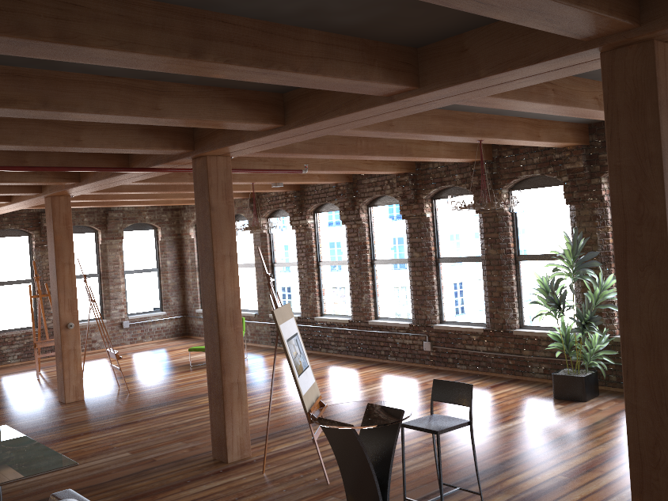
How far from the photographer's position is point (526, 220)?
32.8 feet

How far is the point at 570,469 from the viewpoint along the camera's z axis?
20.5 feet

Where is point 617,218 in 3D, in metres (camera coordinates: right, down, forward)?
(1.53, -0.17, 3.84)

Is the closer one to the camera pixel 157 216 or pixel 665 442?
pixel 665 442

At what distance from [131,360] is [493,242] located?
7755 millimetres

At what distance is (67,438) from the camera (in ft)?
27.4

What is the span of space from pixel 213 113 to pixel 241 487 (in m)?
3.32

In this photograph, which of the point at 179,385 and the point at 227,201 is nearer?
the point at 227,201

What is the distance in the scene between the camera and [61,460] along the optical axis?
5.54m

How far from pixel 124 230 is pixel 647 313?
14.1 metres

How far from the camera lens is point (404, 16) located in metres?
3.93

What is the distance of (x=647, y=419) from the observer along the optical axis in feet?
12.5

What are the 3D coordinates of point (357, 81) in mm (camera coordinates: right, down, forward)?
(143, -1040, 4312)

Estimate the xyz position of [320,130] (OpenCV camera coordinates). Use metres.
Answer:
(-0.11, -1.01, 5.86)

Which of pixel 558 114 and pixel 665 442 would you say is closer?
pixel 665 442

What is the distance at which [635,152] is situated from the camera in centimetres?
375

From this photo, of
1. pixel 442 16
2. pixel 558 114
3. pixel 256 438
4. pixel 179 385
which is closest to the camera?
pixel 442 16

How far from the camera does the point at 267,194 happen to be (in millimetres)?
14178

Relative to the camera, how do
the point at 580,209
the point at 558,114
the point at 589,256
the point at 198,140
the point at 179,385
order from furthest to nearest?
the point at 179,385 → the point at 580,209 → the point at 589,256 → the point at 198,140 → the point at 558,114

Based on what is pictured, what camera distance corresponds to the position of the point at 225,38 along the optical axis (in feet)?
11.9

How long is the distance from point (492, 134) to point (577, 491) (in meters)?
3.71

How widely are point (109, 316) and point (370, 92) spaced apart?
498 inches

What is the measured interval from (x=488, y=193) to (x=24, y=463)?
16.4 feet
